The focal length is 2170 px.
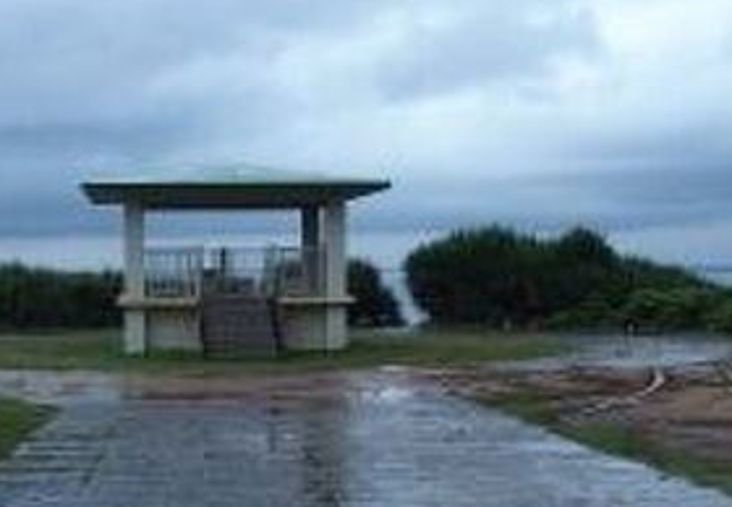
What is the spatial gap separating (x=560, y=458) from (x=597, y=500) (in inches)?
133

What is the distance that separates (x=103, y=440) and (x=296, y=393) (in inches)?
302

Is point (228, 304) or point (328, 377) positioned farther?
point (228, 304)

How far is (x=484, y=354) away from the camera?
38.6 meters

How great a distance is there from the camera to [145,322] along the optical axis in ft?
131

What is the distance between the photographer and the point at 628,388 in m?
28.6

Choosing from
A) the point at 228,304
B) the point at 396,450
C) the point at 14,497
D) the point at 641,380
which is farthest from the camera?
the point at 228,304

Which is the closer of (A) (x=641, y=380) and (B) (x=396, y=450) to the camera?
(B) (x=396, y=450)

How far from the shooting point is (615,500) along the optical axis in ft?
49.2

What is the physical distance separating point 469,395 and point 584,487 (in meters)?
11.3

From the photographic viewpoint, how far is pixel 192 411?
81.1 ft

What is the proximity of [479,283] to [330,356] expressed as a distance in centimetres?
1733

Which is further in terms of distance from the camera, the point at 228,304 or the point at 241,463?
the point at 228,304

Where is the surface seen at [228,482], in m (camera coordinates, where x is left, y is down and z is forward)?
(1.03, 1.72, 16.30)

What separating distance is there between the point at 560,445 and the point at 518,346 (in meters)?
22.0

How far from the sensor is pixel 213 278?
1592 inches

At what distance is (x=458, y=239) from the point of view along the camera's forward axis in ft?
184

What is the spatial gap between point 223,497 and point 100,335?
34.8m

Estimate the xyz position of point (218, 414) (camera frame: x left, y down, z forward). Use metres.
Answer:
(1.65, 1.79, 24.16)

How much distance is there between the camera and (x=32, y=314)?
2155 inches

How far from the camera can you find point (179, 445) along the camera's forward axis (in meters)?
19.9

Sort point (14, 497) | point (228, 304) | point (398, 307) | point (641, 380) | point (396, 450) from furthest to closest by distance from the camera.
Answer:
point (398, 307)
point (228, 304)
point (641, 380)
point (396, 450)
point (14, 497)

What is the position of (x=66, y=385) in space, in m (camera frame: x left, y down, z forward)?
(4.22, 1.86, 30.48)
